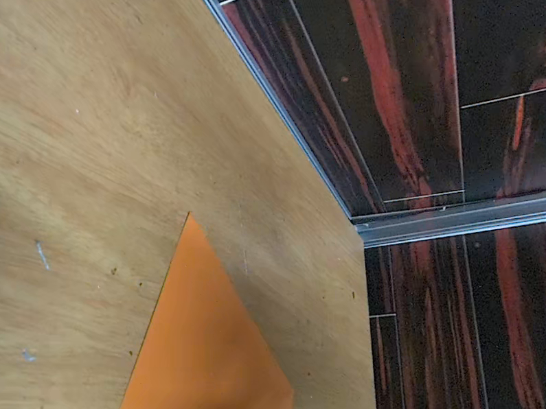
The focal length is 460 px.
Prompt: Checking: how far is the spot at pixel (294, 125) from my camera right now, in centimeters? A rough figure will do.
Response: I'd estimate 56 centimeters.

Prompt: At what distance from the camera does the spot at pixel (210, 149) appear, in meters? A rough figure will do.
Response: The camera is 0.31 meters from the spot at pixel (210, 149).

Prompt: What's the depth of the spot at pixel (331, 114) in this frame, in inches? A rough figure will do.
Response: 22 inches, roughly.

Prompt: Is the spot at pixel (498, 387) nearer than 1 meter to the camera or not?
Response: yes

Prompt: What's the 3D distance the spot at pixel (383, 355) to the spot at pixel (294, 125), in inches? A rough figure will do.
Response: Straight line: 16 inches.

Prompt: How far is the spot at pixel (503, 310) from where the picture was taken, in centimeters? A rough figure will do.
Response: Maybe 74 centimeters.

